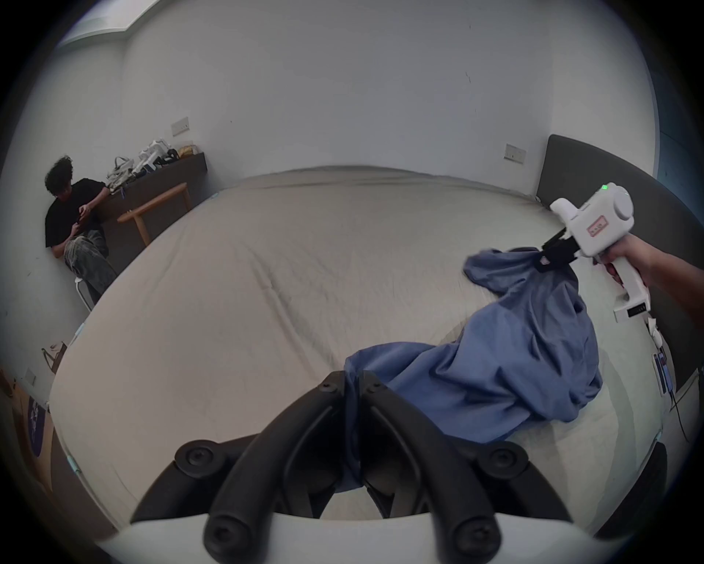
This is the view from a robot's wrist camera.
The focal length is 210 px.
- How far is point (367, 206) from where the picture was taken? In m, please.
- Maybe 0.619 meters.
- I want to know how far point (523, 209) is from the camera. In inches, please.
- Its depth is about 29.1 inches.
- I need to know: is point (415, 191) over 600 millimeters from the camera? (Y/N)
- Y
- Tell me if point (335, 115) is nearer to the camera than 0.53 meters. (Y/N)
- N
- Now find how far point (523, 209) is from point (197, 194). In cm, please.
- Around 194.2 centimeters.
